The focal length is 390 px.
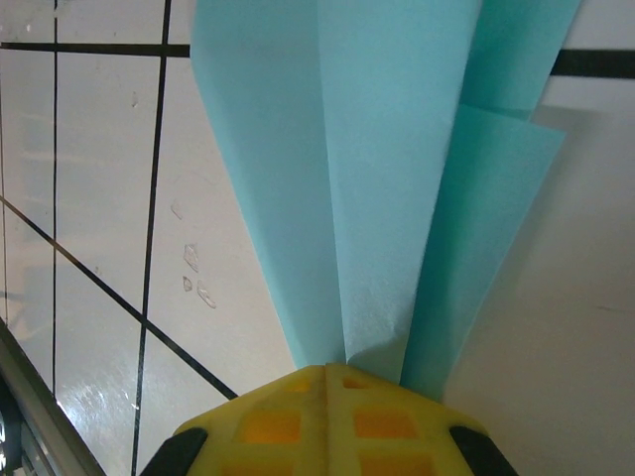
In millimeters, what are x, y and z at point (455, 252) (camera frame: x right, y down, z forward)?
(26, 2, 73)

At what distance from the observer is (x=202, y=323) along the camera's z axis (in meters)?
0.13

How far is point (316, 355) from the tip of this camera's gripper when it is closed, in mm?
8

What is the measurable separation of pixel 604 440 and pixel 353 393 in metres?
0.04

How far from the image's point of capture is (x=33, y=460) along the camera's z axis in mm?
284

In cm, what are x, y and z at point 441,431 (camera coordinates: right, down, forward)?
(1.9, 3.0, 6.1)

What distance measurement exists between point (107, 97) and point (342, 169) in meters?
0.12

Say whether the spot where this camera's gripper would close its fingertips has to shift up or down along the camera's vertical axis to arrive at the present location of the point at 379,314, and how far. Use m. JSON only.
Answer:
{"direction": "up", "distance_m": 0.019}

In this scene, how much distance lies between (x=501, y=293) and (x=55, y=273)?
23.4cm

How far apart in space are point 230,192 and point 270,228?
0.02 metres

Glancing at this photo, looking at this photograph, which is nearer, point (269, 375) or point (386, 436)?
point (386, 436)

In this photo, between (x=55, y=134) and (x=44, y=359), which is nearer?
(x=55, y=134)

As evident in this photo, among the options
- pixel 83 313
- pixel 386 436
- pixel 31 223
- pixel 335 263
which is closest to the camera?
pixel 386 436

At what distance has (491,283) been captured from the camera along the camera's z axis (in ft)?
0.23

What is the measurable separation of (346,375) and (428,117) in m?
0.05

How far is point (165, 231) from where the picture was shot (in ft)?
0.45

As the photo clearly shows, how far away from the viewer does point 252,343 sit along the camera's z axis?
11.4 centimetres

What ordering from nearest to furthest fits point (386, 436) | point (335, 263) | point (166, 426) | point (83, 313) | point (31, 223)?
point (386, 436) < point (335, 263) < point (166, 426) < point (83, 313) < point (31, 223)

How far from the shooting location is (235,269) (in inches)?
4.56

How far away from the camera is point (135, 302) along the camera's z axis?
158 millimetres

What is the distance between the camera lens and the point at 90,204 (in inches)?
7.00

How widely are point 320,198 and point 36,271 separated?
229mm

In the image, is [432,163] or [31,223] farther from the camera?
[31,223]

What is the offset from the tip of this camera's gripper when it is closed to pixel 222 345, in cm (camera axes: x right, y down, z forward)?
(-3.2, -0.2, 3.0)

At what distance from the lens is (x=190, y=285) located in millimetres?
131

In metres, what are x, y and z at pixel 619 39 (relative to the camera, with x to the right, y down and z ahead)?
(0.044, -0.029, 0.056)

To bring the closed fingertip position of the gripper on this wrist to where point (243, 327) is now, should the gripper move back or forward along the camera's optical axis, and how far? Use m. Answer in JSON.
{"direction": "forward", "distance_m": 0.023}
